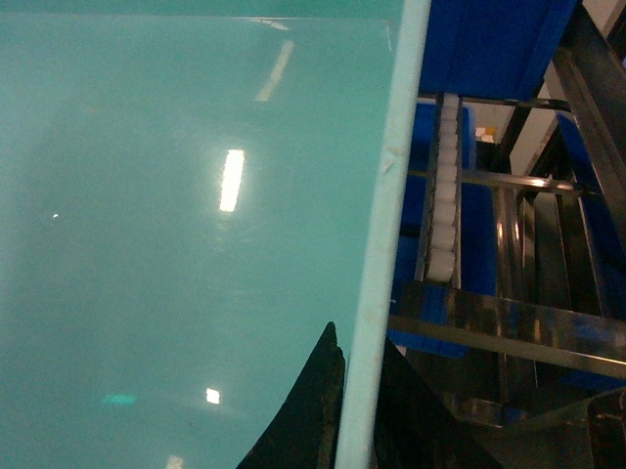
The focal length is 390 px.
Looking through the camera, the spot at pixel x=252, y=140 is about 17.0 centimeters away.
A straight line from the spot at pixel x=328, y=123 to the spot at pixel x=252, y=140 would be 3.3 centimeters long.
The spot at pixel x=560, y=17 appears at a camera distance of 53.4 centimeters.
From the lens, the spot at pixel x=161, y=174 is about 17.5 centimeters away.
